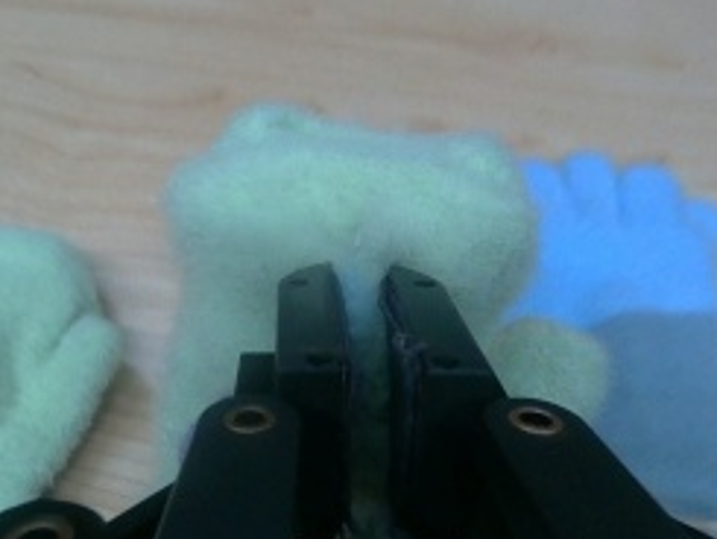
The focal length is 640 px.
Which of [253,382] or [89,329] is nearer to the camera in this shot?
[253,382]

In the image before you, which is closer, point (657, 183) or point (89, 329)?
point (89, 329)

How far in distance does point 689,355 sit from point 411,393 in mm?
143

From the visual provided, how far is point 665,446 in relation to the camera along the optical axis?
6.85 inches

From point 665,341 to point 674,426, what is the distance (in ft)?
0.087

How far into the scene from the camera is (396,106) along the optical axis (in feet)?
0.857

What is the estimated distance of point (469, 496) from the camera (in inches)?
3.07

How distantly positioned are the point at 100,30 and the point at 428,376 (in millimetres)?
265

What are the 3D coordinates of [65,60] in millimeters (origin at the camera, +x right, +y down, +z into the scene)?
(-127, -91, 266)

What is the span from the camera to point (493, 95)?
0.880 feet

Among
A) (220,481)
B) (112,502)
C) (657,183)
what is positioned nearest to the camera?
(220,481)

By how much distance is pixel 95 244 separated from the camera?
21.4 cm

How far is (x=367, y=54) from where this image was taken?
0.278 metres

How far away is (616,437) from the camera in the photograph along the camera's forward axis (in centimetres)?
17.5

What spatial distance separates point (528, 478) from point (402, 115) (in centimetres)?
21.1

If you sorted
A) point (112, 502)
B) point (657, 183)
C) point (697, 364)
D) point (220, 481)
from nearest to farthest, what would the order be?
point (220, 481) < point (112, 502) < point (697, 364) < point (657, 183)

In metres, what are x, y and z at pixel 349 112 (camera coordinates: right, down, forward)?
(-0.004, -0.062, 0.258)

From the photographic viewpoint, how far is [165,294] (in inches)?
8.09

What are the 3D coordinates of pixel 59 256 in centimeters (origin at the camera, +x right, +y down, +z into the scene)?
(-8.8, -0.4, 18.0)

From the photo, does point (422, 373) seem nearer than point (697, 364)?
Yes

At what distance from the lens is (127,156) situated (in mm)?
237

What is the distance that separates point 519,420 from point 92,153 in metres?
0.213

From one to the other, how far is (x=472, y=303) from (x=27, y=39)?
25.2 centimetres
